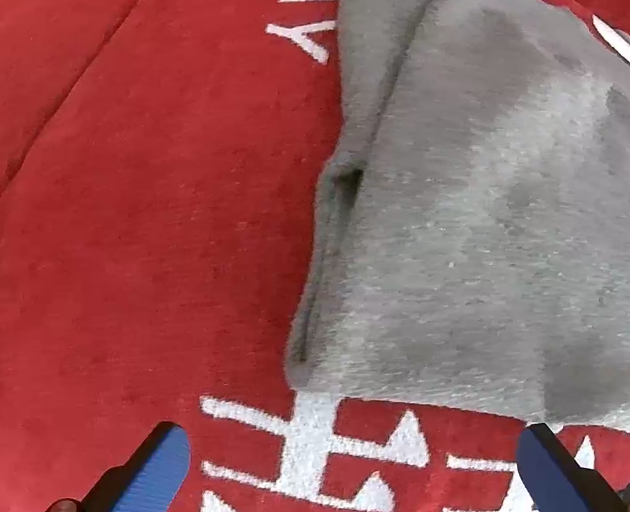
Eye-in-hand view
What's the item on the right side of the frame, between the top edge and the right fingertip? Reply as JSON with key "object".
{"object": "folded grey cloth"}

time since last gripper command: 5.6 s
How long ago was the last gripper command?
The last gripper command was 5.6 s ago.

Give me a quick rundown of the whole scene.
A soft grey piece of fabric lies folded on a red fabric surface with white lettering. Two blue-padded gripper fingertips come in from the bottom of the view. Nothing is between the fingertips except the red and white surface behind them.

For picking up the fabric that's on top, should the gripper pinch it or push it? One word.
Pinch

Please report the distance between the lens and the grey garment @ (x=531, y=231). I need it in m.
About 0.157 m.

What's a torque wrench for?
It tightens a bolt or nut to a set torque so it's neither too loose nor too tight.

